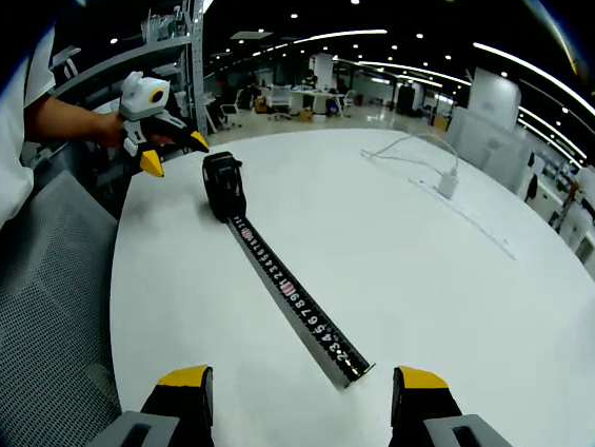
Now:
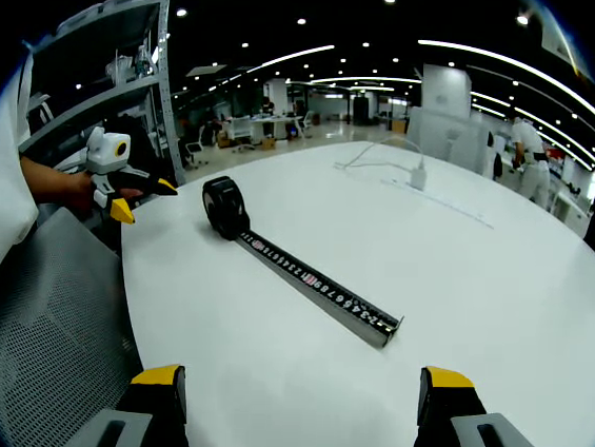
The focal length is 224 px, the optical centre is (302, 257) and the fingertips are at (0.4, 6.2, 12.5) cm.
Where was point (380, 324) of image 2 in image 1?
[349, 363]
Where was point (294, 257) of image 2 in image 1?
[277, 258]
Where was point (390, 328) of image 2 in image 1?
[357, 371]
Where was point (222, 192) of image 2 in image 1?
[219, 171]
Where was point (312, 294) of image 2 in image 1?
[285, 307]
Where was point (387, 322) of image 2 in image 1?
[356, 363]
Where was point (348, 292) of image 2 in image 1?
[323, 315]
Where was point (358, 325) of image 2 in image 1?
[324, 357]
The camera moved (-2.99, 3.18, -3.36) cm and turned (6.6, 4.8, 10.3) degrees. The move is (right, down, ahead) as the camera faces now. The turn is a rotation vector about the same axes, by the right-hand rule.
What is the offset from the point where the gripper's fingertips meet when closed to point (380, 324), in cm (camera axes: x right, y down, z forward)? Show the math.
Match in image 1: (349, 363)
Lens distortion: small
Corrected for the turn = (349, 363) rotated by (-6.6, -4.8, -10.3) degrees = (353, 385)
Disparity in y = 385 - 324 = 61 px
Pixels from centre = 385 - 257 = 128 px
Depth = (focal length × move down - pixels from centre × move ahead) / disparity = (224 × 3.18 - 128 × (-3.36)) / 61 = (712.32 - (-430.08)) / 61 = 1142.4 / 61 = 18.7 cm
Right of the camera ≈ 7.1 cm
Down from the camera ≈ 6.0 cm
From the fingertips = (right, down, depth) - fingertips = (7.1, 6.0, 18.7) - (0.4, 6.2, 12.5) = (6.7, -0.2, 6.2) cm
Is that point where the fingertips would close? no
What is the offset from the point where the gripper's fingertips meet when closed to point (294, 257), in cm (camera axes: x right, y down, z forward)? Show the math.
Match in image 1: (277, 258)
Lens distortion: small
Corrected for the turn = (277, 258) rotated by (-6.6, -4.8, -10.3) degrees = (261, 290)
Disparity in x = 261 - 294 = -33 px
Pixels from centre = 261 - 302 = -41 px
Depth = (focal length × move right - pixels from centre × move ahead) / disparity = (224 × (-2.99) - (-41) × (-3.36)) / (-33) = (-669.76 - 137.76) / (-33) = -807.52 / (-33) = 24.5 cm
Right of the camera = (x - centre x) × depth / focal length = (294 - 302) × 24.5 / 224 = -0.9 cm
Down from the camera = (y - centre y) × depth / focal length = (257 - 257) × 24.5 / 224 = 0.0 cm
From the fingertips = (right, down, depth) - fingertips = (-0.9, 0.0, 24.5) - (0.4, 6.2, 12.5) = (-1.3, -6.2, 12.0) cm
Is that point where the fingertips would close? no
